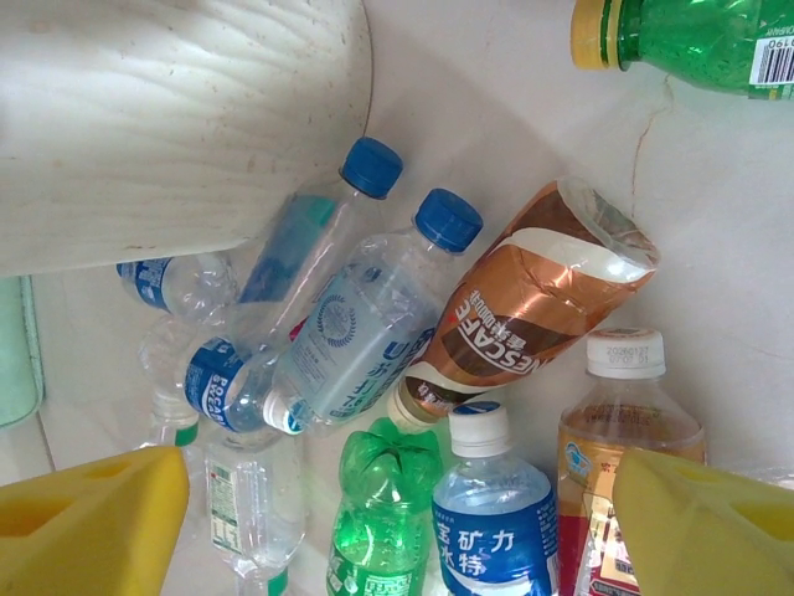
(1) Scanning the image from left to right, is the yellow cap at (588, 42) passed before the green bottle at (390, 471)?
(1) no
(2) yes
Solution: (1)
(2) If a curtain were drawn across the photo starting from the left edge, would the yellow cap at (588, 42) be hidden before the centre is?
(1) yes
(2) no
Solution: (2)
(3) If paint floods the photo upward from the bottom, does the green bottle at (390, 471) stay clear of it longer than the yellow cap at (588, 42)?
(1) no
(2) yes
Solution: (1)
